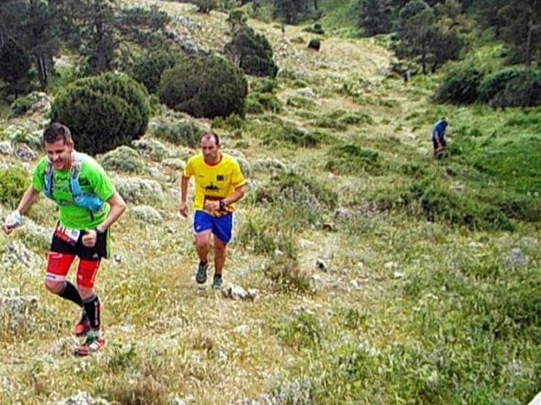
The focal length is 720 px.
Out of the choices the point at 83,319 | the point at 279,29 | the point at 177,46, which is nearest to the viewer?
the point at 83,319

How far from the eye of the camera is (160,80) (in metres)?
30.8

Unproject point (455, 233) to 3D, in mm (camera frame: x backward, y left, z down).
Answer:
(-12390, -3067, 518)

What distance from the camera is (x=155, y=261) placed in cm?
909

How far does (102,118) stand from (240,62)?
27101 mm

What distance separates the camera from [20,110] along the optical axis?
987 inches

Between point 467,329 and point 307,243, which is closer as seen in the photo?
point 467,329

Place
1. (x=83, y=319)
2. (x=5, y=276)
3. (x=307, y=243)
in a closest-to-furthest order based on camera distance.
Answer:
(x=83, y=319) < (x=5, y=276) < (x=307, y=243)

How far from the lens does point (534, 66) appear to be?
31.9m

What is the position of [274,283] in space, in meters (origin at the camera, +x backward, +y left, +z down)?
(-8.45, -0.04, 0.94)

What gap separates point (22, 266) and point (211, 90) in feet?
65.6

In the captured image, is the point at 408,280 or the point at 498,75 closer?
the point at 408,280

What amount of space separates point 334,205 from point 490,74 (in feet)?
71.7

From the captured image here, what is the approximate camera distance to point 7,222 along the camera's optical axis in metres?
5.82

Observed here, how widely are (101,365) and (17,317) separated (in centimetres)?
122

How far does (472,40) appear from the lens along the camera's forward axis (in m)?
51.0

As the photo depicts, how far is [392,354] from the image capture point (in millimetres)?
6158

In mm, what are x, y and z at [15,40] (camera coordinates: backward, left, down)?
(-33117, 12127, -7712)

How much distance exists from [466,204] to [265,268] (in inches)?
244

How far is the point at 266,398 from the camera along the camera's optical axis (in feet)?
17.6

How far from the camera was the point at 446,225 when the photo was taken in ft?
42.4

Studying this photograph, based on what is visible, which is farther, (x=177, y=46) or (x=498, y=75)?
(x=177, y=46)

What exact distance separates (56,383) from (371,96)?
34434 mm
